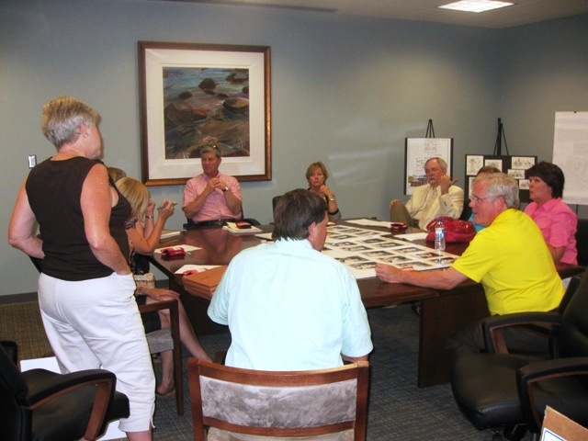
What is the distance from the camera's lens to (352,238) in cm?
378

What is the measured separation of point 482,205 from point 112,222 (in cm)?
169

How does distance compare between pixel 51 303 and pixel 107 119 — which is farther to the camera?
pixel 107 119

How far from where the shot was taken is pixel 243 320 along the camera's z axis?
174 cm

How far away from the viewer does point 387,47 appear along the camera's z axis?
20.5ft

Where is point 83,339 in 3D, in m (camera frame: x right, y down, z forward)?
(-0.78, 0.44, 2.17)

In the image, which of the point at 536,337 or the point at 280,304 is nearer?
the point at 280,304

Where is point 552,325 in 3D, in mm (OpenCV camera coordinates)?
(1107, 450, 2504)

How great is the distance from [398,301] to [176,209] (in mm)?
3350

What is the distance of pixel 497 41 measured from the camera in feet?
22.6

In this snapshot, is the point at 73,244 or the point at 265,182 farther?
the point at 265,182

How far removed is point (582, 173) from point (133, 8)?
450 centimetres

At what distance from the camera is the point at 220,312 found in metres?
2.02

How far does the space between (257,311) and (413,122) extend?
5.21 meters

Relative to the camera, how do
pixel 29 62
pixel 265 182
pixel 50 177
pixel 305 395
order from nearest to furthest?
pixel 305 395 → pixel 50 177 → pixel 29 62 → pixel 265 182

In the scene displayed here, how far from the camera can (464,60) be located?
674 centimetres

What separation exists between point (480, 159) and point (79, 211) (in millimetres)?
5384

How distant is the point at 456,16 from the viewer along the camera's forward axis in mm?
6082

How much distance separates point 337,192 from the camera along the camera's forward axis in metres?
6.25

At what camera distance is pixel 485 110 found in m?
6.96

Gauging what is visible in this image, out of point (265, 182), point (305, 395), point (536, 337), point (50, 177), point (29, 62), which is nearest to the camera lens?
point (305, 395)

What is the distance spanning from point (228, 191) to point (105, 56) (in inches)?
63.1

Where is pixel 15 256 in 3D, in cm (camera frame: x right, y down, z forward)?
(-240, 31, 503)
